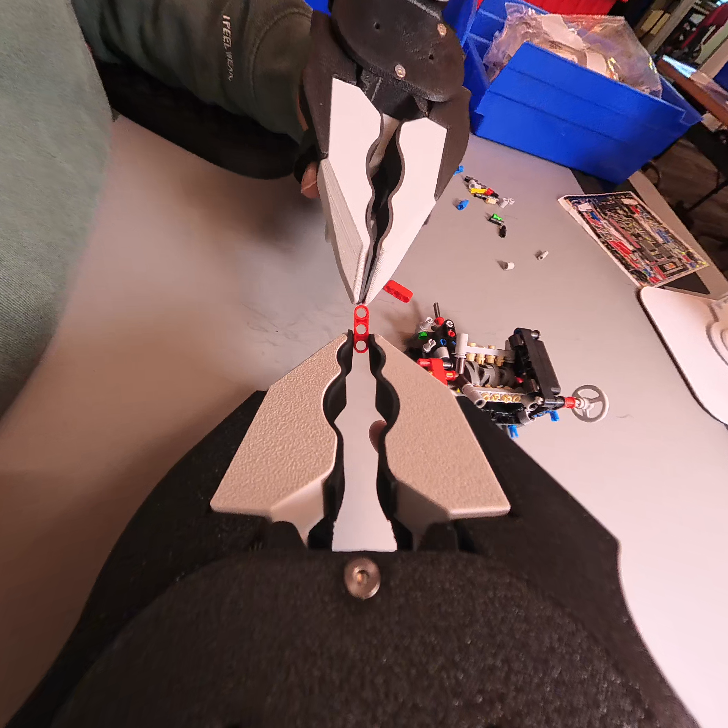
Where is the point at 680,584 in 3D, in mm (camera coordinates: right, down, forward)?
(207, 145, 200)

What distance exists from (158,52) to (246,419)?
0.326 meters

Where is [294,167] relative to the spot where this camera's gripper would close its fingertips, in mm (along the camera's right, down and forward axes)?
(-64, -166, 128)

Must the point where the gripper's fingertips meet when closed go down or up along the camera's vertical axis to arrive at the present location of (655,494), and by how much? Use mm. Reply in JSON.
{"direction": "down", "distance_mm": 112}

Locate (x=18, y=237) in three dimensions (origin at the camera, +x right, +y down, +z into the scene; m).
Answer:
(-0.176, -0.064, 0.156)

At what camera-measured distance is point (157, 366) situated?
0.176 meters

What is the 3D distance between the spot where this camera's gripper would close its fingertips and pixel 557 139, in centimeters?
49.6

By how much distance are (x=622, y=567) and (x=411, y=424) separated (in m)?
0.220

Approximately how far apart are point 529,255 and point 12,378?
0.417 m

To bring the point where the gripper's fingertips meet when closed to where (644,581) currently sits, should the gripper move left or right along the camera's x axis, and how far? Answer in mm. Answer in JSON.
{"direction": "right", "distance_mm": 179}

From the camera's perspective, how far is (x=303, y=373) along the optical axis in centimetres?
10.4

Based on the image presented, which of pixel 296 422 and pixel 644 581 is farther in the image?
pixel 644 581

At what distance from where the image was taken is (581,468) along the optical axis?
22.2 centimetres

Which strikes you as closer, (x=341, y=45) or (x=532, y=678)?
(x=532, y=678)

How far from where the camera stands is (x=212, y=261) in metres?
0.220

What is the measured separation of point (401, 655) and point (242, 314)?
0.657 feet

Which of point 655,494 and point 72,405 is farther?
point 655,494

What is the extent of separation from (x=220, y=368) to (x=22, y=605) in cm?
12.3

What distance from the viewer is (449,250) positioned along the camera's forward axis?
0.299 m

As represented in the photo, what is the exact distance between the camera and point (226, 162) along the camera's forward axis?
26.5 cm

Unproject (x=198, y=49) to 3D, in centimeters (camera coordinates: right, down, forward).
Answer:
(-12.3, -23.3, 22.6)

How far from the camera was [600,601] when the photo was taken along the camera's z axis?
50 millimetres

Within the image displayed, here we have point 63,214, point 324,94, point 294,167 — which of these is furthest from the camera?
point 294,167

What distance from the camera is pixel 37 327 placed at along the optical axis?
16.5 cm

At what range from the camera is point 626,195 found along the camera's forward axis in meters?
0.479

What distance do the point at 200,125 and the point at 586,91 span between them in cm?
45.1

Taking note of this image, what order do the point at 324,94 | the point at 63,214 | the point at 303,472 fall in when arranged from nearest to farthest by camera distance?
1. the point at 303,472
2. the point at 324,94
3. the point at 63,214
